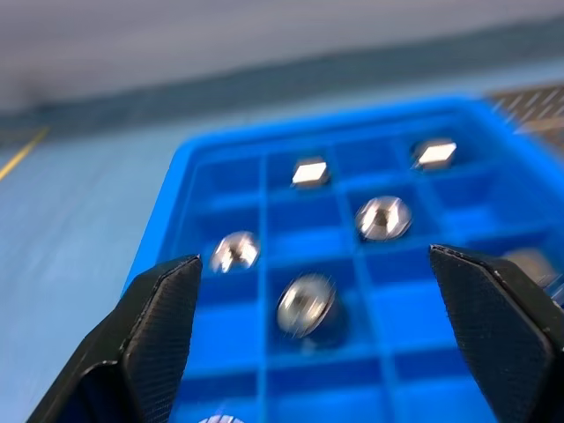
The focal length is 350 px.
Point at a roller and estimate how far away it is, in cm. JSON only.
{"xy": [305, 306], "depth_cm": 18.5}
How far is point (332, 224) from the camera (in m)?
0.248
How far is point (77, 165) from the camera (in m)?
0.403
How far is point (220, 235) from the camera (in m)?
0.250
